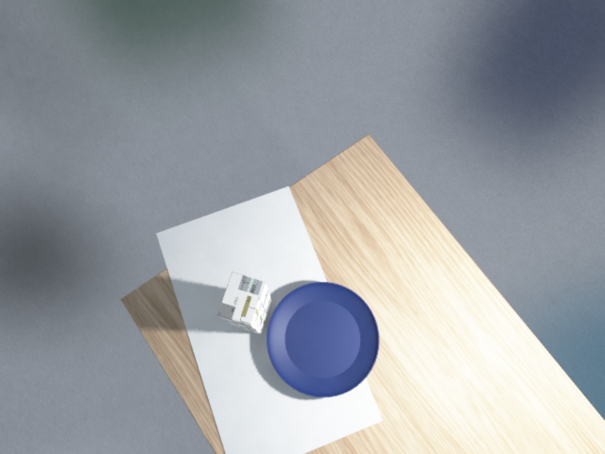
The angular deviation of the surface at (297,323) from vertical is 90°.
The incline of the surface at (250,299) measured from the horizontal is 0°.
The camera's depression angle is 74°.
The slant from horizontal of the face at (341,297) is 29°.
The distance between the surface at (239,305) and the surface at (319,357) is 0.301 m.
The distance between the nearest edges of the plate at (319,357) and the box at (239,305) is 0.012 m.
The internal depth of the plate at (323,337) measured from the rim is 0.024 m.
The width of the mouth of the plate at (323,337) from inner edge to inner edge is 0.245 m.
